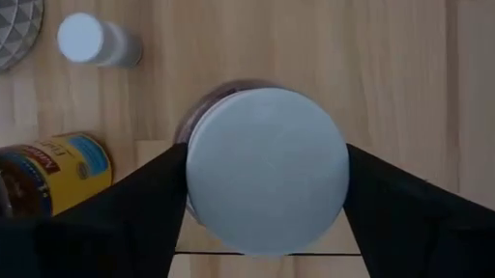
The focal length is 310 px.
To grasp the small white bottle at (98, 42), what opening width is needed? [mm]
31 millimetres
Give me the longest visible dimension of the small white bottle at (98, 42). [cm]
6.8 centimetres
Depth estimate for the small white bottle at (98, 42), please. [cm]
21.1 centimetres
